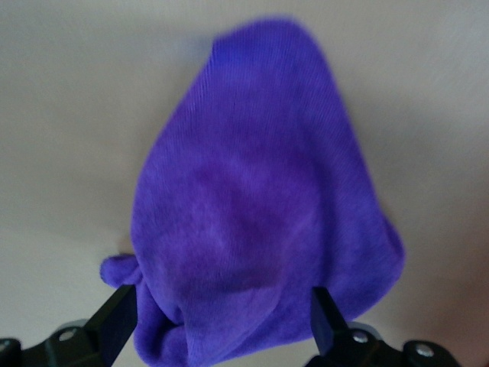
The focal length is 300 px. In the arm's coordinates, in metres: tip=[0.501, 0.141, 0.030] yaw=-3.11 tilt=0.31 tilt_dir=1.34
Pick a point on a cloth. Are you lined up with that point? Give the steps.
Cloth: pixel (257, 210)
Where the gripper would land: (226, 292)
Error right in the image ≈ 0.016 m
Error up in the image ≈ 0.046 m
Image right, in the arm's axes = (cos(yaw), sin(yaw)) = (cos(-3.11), sin(-3.11)) = (-1.000, -0.032)
Image up, in the arm's axes = (-sin(yaw), cos(yaw)) = (0.032, -1.000)
Move = error right × image right + error up × image up = 0.016 × (-1.000, -0.032) + 0.046 × (0.032, -1.000) = (-0.015, -0.047) m
New position = tip + move = (0.501, 0.141) + (-0.015, -0.047) = (0.486, 0.094) m
Distance to move = √((-0.015)² + (-0.047)²) = 0.049 m
Lined up (within 0.02 m)? 0.049 ≥ 0.02, so no
